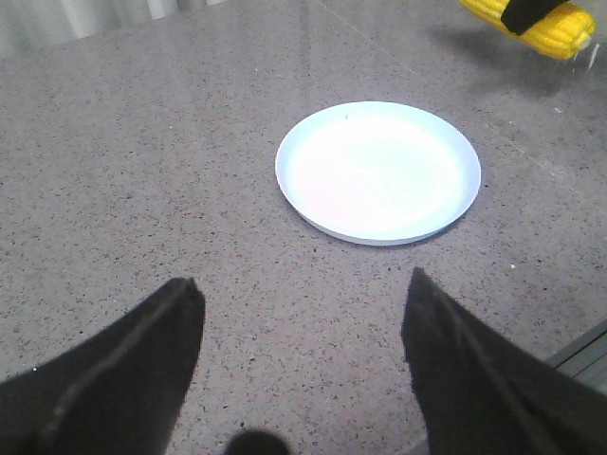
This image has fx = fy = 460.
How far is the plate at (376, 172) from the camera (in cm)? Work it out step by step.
Actual span ≈ 18.1 cm
Opposite edges: (276, 173), (480, 173)
Span in the image = 480 − 276 = 204 px
Distance = focal length × actual span ÷ span in the image = 460 × 18.1 ÷ 204 = 40.8 cm
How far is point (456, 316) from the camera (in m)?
0.093
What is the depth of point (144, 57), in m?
0.596
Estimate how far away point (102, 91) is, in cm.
54.7
